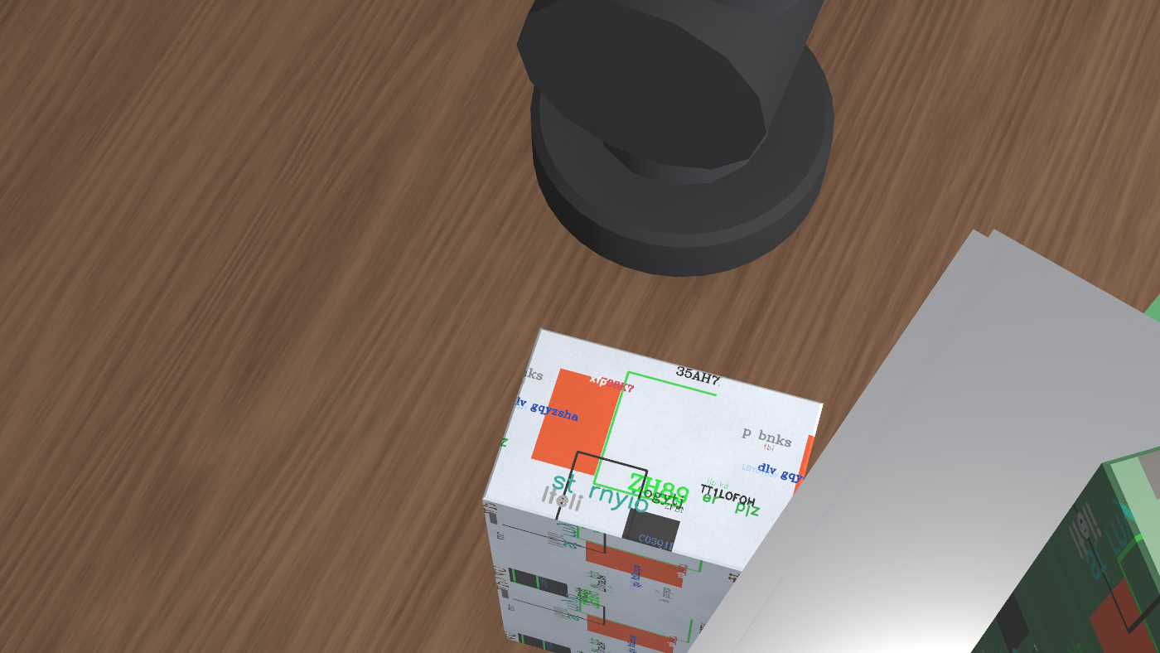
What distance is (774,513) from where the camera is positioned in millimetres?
572

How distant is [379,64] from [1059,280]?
42.1 cm

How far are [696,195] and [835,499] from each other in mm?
315

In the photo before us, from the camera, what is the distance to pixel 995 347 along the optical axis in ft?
1.587

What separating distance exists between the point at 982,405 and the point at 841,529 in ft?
0.168

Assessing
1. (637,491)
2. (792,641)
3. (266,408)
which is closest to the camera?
(792,641)

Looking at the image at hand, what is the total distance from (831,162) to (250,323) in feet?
0.861

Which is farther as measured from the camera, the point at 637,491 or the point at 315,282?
the point at 315,282

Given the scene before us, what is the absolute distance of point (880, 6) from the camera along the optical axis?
84.7 cm

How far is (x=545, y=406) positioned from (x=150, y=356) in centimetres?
25.3

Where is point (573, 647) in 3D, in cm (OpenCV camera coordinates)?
(-0.2, 12.3, 70.3)

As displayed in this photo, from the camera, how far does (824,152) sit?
0.776m

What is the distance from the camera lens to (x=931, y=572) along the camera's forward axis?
0.458 m

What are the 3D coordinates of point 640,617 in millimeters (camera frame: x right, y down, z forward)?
(21, 102, 641)

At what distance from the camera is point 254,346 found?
77.6cm

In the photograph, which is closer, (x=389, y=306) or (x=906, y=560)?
(x=906, y=560)

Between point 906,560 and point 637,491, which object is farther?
point 637,491

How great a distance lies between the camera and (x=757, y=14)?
651 millimetres

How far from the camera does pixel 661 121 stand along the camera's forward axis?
693mm

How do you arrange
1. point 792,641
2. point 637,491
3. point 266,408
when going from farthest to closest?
point 266,408, point 637,491, point 792,641

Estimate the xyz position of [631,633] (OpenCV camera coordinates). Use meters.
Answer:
(0.019, 0.111, 0.662)

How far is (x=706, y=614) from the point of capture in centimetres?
61.5
